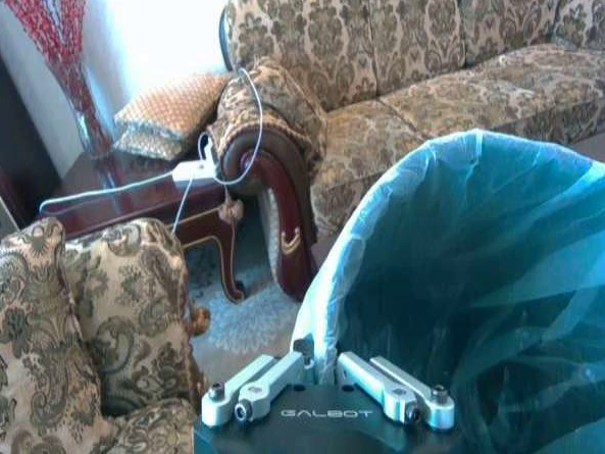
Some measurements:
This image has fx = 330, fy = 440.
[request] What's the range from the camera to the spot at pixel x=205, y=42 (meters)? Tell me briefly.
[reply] Roughly 1.88 meters from the viewpoint.
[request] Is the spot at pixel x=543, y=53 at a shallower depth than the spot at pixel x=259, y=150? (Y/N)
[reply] N
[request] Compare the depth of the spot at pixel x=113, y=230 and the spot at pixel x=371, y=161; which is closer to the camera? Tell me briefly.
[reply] That's the spot at pixel x=113, y=230.
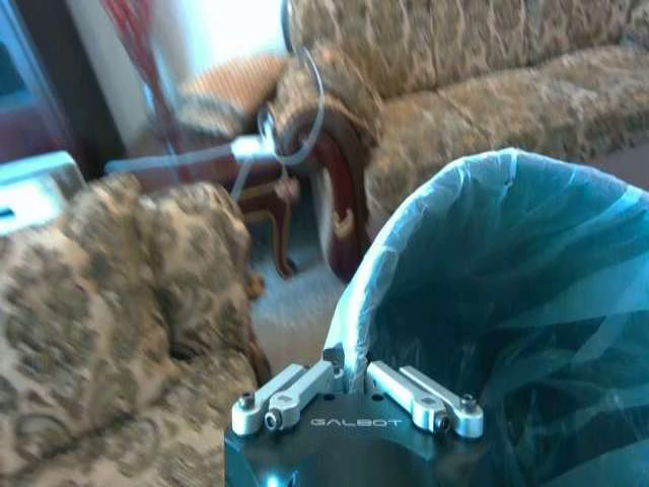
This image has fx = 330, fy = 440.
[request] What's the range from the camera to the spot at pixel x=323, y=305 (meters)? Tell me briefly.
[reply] Roughly 1.50 meters from the viewpoint.
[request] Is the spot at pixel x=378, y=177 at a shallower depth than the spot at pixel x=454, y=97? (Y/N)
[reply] Y
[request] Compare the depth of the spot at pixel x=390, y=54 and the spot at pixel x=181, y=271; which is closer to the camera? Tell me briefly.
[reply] That's the spot at pixel x=181, y=271.
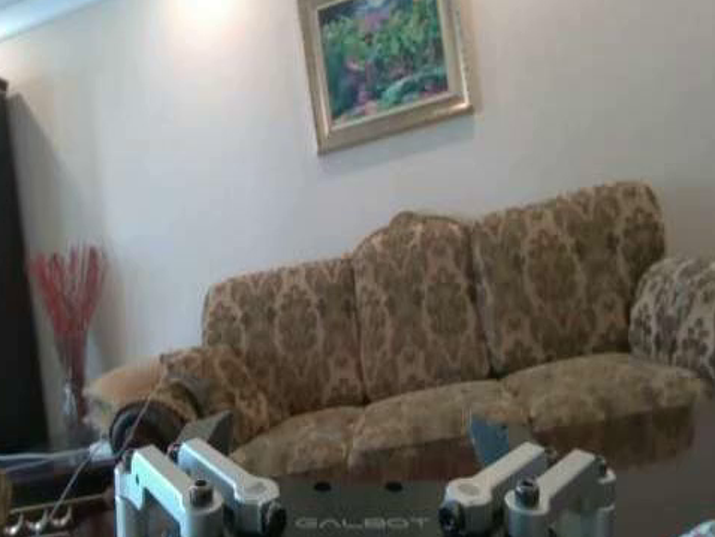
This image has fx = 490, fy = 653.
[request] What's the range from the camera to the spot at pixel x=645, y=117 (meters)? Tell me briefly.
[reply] Roughly 2.35 meters from the viewpoint.
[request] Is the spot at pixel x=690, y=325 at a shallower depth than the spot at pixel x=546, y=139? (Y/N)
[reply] Y
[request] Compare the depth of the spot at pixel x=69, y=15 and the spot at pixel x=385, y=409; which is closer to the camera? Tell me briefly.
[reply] That's the spot at pixel x=385, y=409.
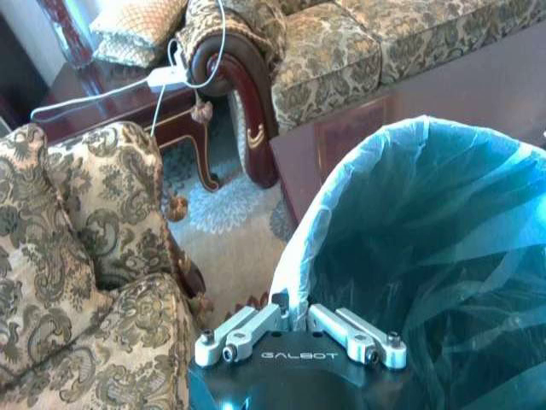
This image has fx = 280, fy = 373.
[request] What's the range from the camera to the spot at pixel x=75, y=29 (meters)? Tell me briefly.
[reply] Roughly 1.57 meters from the viewpoint.
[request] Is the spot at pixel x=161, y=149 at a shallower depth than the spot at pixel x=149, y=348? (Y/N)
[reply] N
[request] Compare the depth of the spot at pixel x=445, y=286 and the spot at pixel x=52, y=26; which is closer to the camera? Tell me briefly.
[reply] That's the spot at pixel x=445, y=286.
